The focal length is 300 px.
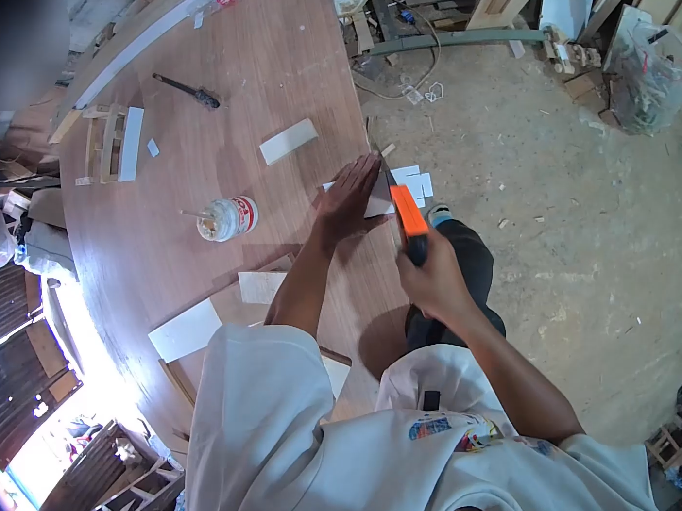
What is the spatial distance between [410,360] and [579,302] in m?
1.393

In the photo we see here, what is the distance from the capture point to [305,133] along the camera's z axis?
0.554 m

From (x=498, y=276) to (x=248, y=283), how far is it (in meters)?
1.151

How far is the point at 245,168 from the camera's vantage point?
616 millimetres

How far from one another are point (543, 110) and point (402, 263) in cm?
132.0

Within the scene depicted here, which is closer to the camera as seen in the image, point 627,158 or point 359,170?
point 359,170

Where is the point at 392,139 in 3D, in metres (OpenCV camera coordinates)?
(0.213, -0.514, 1.238)

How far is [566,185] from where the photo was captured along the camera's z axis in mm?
1108

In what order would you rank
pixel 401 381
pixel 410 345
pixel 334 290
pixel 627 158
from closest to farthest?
pixel 401 381 < pixel 410 345 < pixel 334 290 < pixel 627 158

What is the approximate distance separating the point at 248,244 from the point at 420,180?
1.284 feet

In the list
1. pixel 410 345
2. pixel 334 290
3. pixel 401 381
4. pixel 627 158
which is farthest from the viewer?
pixel 627 158

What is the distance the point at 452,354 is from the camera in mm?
447

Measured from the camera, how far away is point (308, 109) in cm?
55.5

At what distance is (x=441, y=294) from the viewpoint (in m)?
0.310

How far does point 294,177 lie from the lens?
1.959ft

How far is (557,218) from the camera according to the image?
45.23 inches

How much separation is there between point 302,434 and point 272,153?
1.716 feet

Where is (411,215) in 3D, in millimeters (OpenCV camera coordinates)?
(79, -46, 329)

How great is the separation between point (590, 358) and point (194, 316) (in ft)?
6.750

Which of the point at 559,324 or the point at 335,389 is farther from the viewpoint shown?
the point at 559,324

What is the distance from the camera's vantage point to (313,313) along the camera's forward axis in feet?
1.213

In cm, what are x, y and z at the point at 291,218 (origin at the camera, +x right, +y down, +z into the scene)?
(-10.3, -7.6, 61.8)

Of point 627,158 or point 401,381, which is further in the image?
point 627,158
